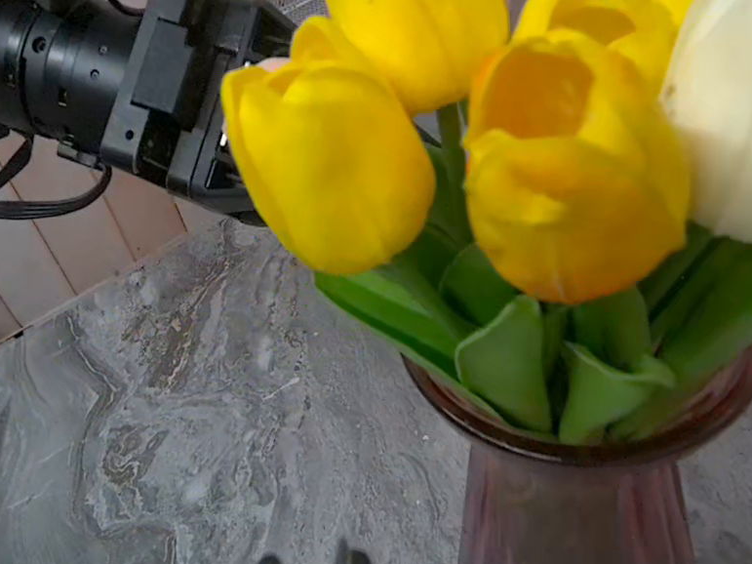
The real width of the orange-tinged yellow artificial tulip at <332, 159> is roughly 0.031 metres.
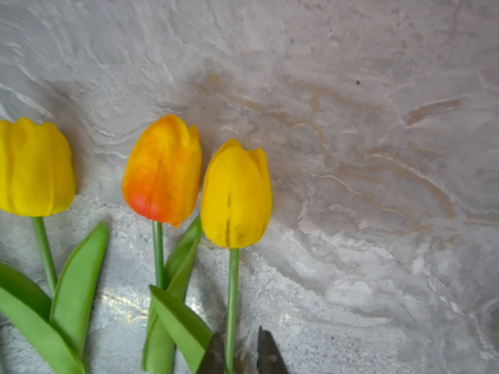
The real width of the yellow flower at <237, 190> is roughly 0.030 metres.
